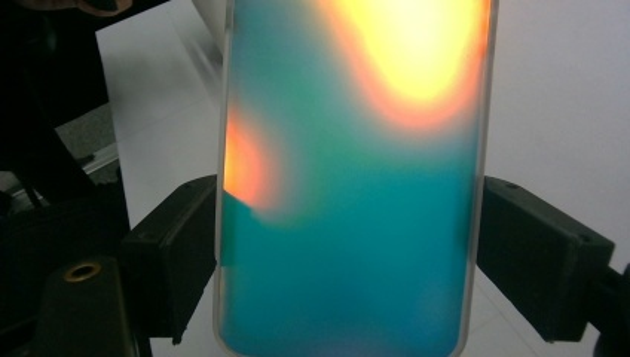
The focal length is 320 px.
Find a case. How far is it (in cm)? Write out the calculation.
Position in the image: (357, 185)
Edge pixels: (220, 171), (480, 183)
Size in pixels = √((480 - 220)² + (183 - 171)²) = 260 px
Actual size ≈ 6.4 cm
Depth = focal length × actual size / size in pixels = 320 × 6.4 / 260 = 7.9 cm
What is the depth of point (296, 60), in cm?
7.5
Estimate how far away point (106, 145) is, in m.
1.486
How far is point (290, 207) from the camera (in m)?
0.078
